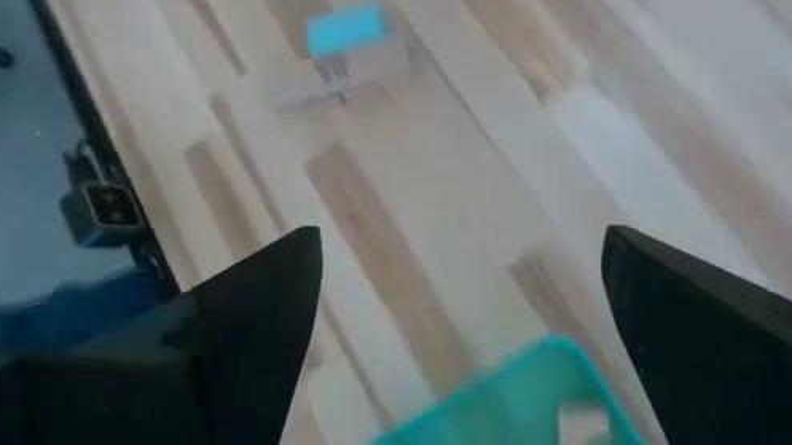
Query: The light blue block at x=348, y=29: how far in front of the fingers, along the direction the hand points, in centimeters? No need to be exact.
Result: 33
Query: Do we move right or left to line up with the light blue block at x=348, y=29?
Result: left
